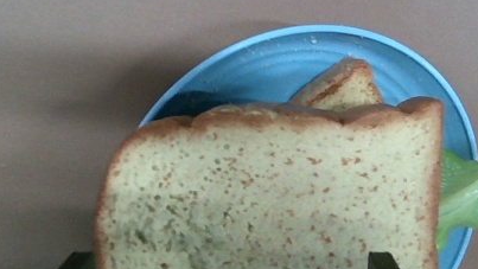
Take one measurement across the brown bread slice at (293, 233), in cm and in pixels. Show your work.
True size ≈ 13.7 cm
Opposite edges: (96, 242), (434, 227)
Apparent size = √((434 - 96)² + (242 - 227)²) = 338 px
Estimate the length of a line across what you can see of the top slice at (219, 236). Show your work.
True size ≈ 13.7 cm
Opposite edges: (97, 242), (434, 227)
Apparent size = √((434 - 97)² + (242 - 227)²) = 337 px
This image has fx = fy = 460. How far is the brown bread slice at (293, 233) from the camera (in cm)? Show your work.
Depth = focal length · true size / apparent size = 460 · 13.7 / 338 = 18.6 cm
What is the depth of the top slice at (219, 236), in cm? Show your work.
Depth = focal length · true size / apparent size = 460 · 13.7 / 337 = 18.7 cm
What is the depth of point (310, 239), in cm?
18.4
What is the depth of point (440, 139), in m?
0.187
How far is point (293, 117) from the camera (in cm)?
18.1
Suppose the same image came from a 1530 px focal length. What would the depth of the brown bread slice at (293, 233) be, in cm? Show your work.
Depth = focal length · true size / apparent size = 1530 · 13.7 / 338 = 62.0 cm
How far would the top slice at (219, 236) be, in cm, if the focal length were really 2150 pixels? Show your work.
Depth = focal length · true size / apparent size = 2150 · 13.7 / 337 = 87.4 cm
